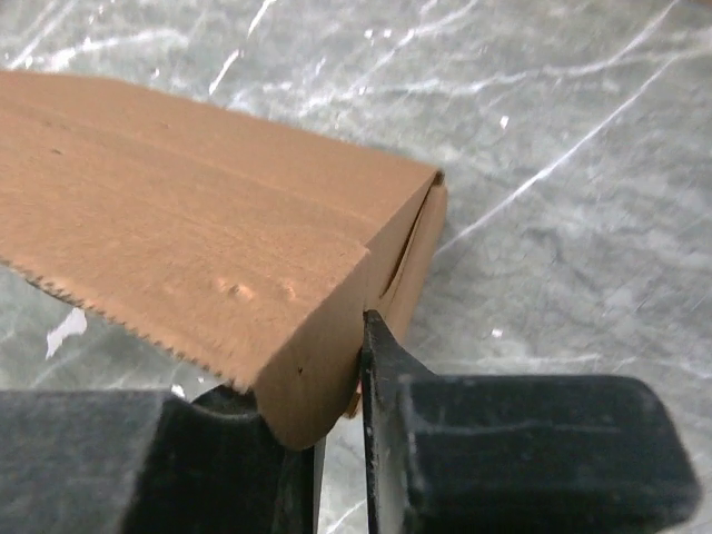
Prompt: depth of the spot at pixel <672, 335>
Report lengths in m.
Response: 0.196 meters.

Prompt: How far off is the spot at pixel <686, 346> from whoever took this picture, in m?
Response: 0.194 meters.

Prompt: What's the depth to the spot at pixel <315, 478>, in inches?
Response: 4.0 inches.

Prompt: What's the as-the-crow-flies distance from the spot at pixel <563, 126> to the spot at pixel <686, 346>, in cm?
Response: 11.8 centimeters.

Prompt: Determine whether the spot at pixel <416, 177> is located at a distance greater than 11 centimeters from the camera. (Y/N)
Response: Y.

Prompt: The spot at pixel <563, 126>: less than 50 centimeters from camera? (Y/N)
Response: Y.

